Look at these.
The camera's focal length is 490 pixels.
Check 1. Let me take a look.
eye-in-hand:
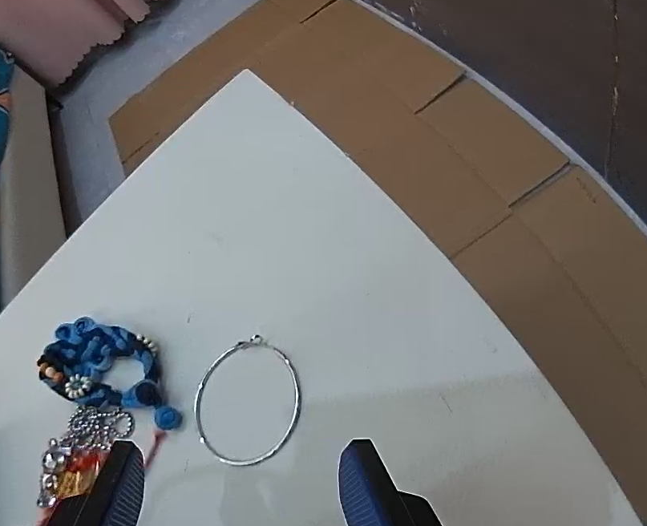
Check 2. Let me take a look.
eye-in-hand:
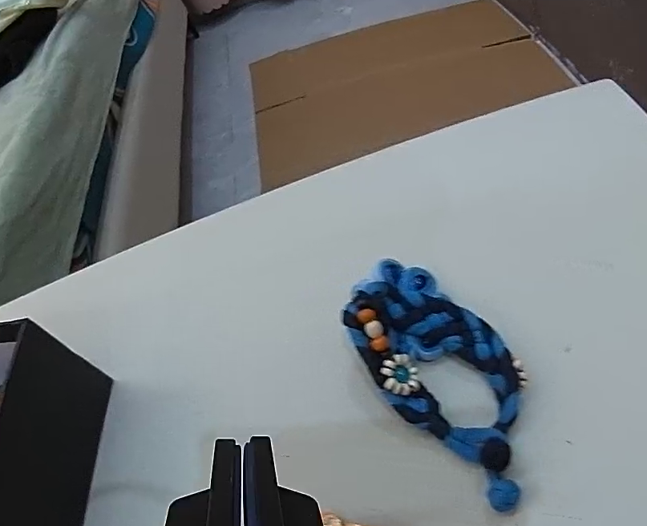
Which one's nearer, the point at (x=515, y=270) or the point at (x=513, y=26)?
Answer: The point at (x=515, y=270).
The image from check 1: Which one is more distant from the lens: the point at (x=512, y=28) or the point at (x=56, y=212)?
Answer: It would be the point at (x=56, y=212).
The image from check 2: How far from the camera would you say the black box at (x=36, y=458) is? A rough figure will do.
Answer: Depth: 15 cm.
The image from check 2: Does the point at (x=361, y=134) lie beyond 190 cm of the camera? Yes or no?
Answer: no
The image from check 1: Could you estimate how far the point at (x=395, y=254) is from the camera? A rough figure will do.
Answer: 19 cm or so.
